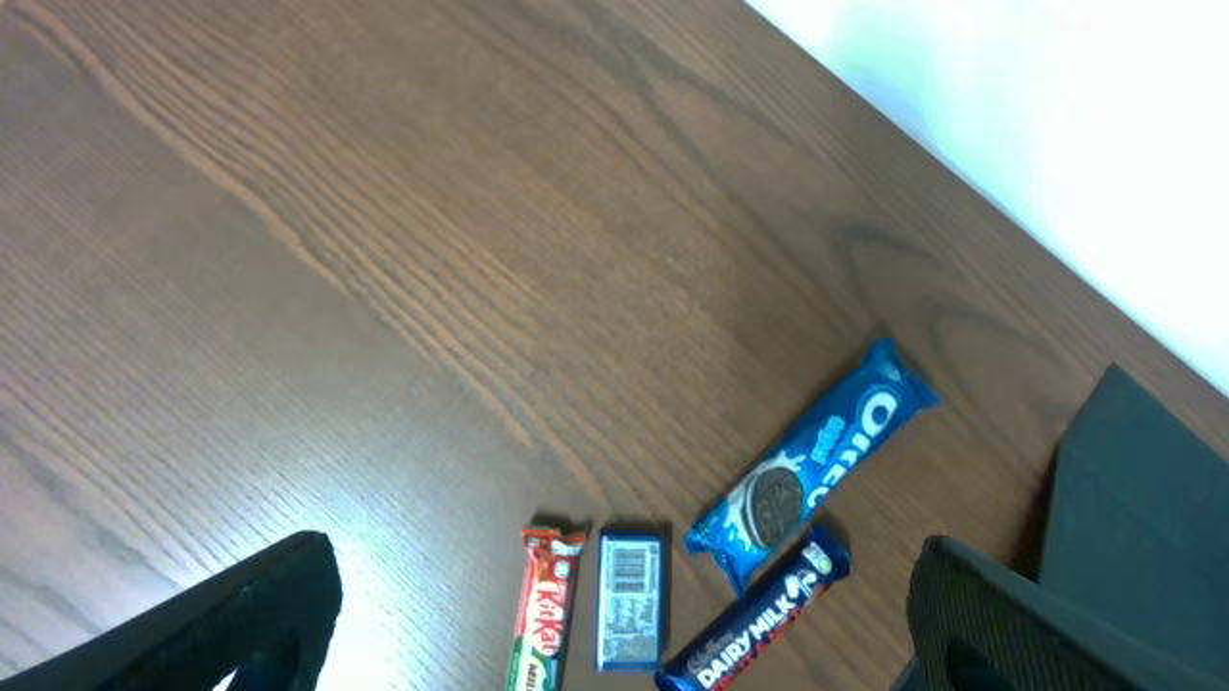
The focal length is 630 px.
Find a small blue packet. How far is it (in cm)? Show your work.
Pixel: (851, 421)
Opposite edges: (716, 559), (906, 372)
Span in the image = √((906 − 716)² + (559 − 372)²) = 267 px
True span ≈ 16.8 cm
Depth = focal length × true span ÷ span in the image = 630 × 16.8 ÷ 267 = 39.6 cm
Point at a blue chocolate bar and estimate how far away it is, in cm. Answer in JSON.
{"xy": [799, 569], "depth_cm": 39.0}
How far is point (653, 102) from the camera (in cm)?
44.8
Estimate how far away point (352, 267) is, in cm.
40.3
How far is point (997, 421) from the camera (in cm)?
43.9
